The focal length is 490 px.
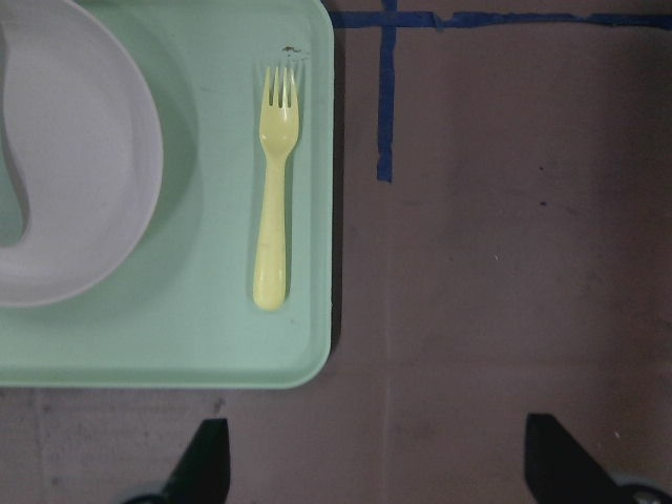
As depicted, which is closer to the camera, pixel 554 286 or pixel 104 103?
pixel 104 103

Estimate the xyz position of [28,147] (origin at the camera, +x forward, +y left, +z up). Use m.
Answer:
(0.318, 0.207, 0.067)

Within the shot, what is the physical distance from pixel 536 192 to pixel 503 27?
10.9cm

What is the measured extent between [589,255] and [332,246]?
0.583 ft

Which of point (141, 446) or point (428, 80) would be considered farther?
point (141, 446)

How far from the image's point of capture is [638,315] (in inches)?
13.46

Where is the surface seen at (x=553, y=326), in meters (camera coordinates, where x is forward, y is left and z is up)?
(0.342, -0.149, -0.055)

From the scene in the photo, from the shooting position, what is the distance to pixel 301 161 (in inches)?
12.72

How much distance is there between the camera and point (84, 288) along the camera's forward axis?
0.32 meters

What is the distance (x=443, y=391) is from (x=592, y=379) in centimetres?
10.8

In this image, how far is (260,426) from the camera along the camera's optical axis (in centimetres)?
35.2

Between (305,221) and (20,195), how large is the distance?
0.625 ft

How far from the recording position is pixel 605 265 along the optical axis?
336mm

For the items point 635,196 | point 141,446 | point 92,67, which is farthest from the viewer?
point 141,446

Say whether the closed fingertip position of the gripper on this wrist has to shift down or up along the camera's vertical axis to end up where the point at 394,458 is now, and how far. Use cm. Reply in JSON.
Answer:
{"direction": "down", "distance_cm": 9.4}

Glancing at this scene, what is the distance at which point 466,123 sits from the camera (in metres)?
0.32

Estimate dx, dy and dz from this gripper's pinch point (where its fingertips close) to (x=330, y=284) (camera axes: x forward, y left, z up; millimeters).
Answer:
(172, 19, 36)

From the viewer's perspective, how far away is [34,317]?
0.34 m

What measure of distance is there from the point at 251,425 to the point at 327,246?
5.63 inches

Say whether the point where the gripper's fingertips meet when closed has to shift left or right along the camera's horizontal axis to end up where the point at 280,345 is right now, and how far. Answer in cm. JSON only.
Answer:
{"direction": "left", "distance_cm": 5.4}

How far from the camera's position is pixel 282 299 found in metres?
0.34

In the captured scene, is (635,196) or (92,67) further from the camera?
(635,196)

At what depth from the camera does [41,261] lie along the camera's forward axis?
0.33m

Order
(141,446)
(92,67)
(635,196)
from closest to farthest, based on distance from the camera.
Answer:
(92,67)
(635,196)
(141,446)

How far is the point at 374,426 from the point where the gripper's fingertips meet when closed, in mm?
206

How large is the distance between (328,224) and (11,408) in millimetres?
265

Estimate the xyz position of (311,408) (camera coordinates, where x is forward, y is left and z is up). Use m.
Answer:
(0.350, 0.022, -0.116)
